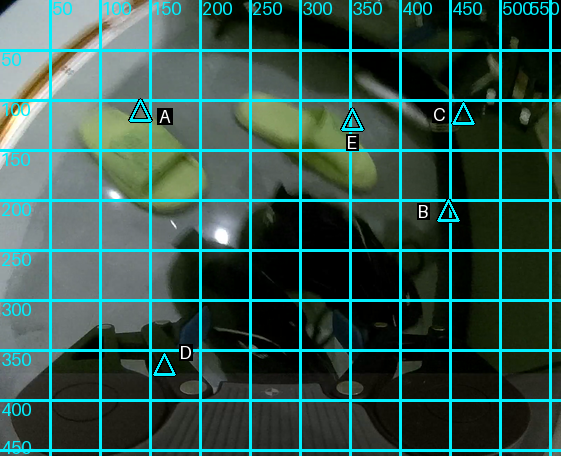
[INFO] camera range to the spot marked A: 13.1 in
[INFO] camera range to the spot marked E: 16.7 in
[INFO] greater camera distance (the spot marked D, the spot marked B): The spot marked B
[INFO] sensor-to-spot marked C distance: 14.8 in
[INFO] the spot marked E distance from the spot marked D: 18.9 in
